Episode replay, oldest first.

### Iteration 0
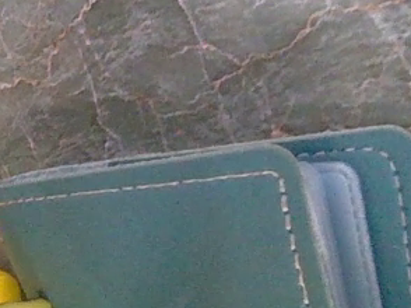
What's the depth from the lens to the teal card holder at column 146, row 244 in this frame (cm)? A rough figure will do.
Roughly 9 cm.
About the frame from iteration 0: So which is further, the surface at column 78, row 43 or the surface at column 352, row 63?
The surface at column 78, row 43.
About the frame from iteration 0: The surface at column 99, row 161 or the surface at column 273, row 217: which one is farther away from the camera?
The surface at column 99, row 161.

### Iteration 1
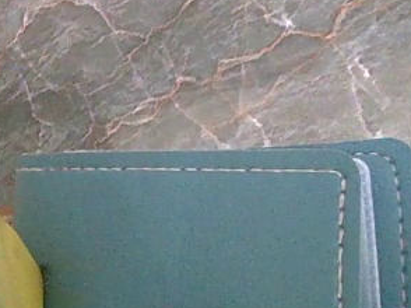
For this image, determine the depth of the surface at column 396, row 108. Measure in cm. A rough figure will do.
Roughly 11 cm.

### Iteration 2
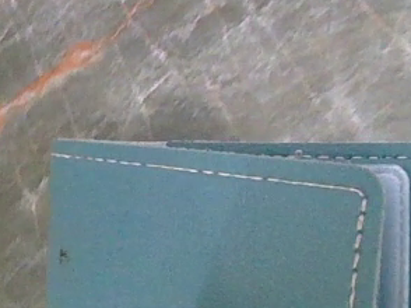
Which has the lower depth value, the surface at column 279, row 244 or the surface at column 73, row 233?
The surface at column 279, row 244.
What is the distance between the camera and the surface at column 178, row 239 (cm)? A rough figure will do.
Roughly 10 cm.
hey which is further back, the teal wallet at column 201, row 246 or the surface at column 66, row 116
The surface at column 66, row 116.
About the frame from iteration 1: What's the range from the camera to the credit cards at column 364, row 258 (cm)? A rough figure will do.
Roughly 9 cm.
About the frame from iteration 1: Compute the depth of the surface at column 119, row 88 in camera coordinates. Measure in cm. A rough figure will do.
Roughly 13 cm.
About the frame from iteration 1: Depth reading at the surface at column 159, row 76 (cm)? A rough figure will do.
Roughly 12 cm.
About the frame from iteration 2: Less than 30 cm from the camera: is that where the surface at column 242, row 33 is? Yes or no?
Yes.
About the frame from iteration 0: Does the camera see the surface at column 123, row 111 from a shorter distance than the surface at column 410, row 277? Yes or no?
No.
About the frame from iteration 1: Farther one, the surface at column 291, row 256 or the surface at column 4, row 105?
The surface at column 4, row 105.
